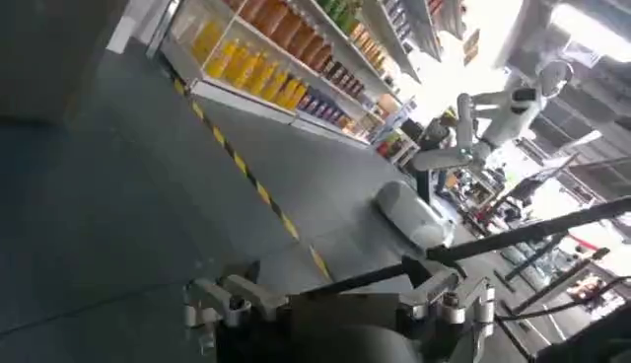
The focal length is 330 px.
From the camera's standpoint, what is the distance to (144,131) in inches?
46.87

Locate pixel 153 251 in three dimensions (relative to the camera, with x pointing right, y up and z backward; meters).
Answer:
(-0.410, -0.155, -0.801)

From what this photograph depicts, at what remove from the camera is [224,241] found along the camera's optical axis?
102.7 cm

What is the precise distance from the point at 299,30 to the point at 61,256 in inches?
81.14

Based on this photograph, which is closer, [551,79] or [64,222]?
[64,222]

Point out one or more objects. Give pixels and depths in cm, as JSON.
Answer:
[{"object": "dark grey floor", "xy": [109, 218], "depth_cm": 78.7}]

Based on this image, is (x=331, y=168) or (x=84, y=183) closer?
(x=84, y=183)

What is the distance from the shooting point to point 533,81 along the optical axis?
6.953 feet

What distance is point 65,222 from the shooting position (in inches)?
27.39

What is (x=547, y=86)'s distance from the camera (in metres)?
2.067

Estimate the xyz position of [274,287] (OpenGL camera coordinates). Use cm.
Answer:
(-14.1, -31.3, -102.7)

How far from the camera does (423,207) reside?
2.465 metres

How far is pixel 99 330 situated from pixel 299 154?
1905 mm

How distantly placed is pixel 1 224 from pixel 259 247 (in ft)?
2.208

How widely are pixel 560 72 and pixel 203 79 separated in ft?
7.167

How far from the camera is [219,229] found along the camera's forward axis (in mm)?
1056

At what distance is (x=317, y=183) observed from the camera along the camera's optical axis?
84.71 inches

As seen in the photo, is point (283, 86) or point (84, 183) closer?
point (84, 183)
